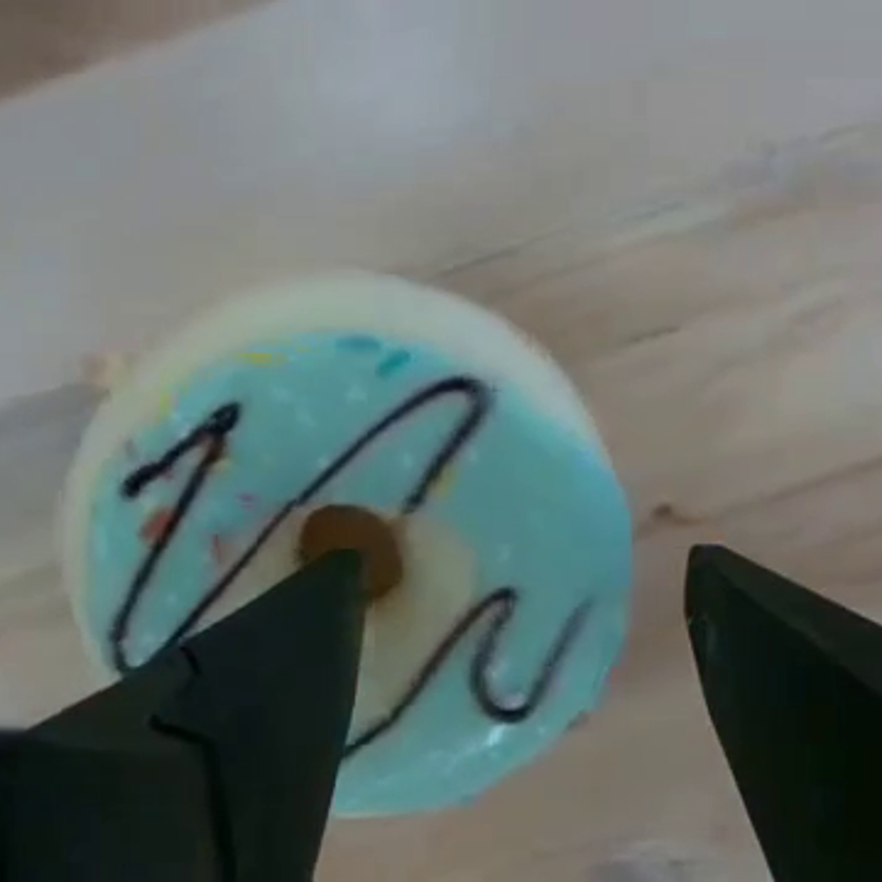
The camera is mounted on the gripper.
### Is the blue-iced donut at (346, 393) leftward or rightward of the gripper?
left

